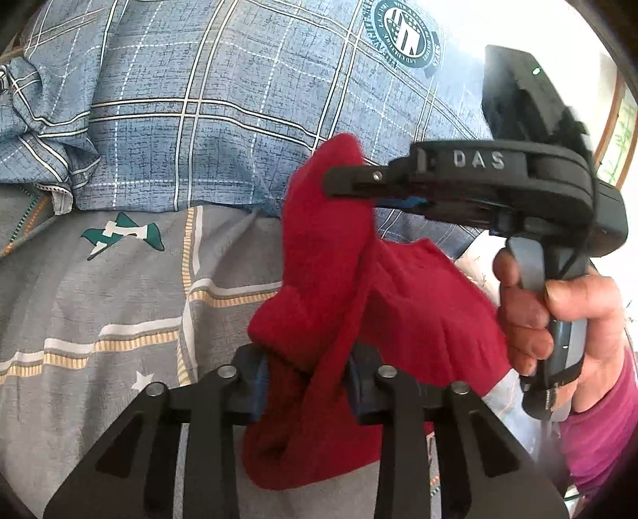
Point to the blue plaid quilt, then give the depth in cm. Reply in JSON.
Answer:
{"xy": [207, 104], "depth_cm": 18.6}

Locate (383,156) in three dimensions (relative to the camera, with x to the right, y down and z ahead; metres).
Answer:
(0.099, -0.138, 0.290)

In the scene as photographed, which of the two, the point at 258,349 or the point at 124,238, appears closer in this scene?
the point at 258,349

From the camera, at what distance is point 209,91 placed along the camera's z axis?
0.181 m

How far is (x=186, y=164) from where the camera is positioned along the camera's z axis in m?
0.212

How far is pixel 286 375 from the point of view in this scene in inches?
3.86

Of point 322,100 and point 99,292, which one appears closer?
point 99,292

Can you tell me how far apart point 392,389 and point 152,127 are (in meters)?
0.267

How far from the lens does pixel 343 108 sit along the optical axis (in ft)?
0.799

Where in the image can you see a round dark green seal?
(403,38)

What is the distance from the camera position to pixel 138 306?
13.2 centimetres

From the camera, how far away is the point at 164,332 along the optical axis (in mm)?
126

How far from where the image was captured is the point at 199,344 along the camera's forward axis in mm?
133

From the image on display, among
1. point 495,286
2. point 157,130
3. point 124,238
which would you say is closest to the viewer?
point 124,238

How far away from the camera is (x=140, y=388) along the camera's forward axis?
99 millimetres

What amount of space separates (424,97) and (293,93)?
21.0 cm

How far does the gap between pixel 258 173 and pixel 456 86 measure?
0.373m

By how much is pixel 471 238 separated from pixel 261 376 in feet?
1.735

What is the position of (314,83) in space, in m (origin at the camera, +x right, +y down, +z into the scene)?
(0.007, -0.195, 0.218)
